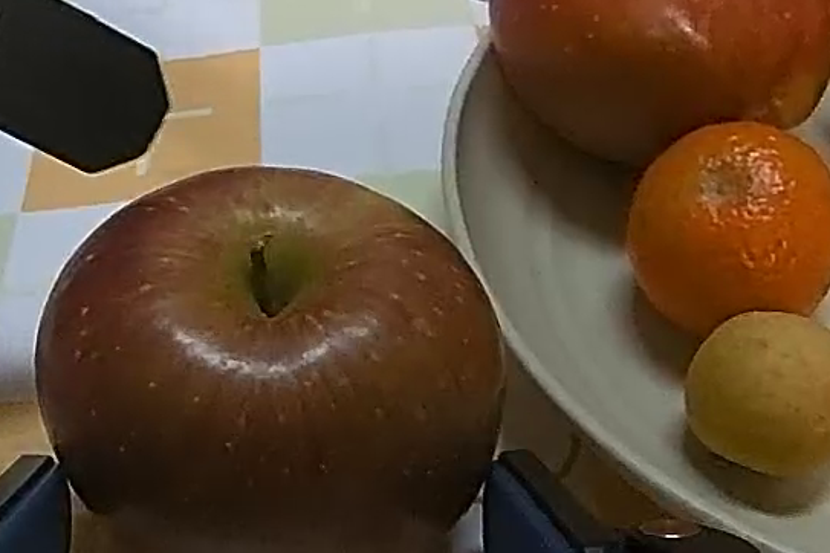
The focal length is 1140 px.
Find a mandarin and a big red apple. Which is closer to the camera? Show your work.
Mandarin: at (734, 220), depth ≈ 17.3 cm
Big red apple: at (268, 358), depth ≈ 12.7 cm
Compare the depths: 12.7 < 17.3
Answer: big red apple
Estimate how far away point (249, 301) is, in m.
0.138
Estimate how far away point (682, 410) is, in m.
0.181
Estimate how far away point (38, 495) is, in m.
0.128
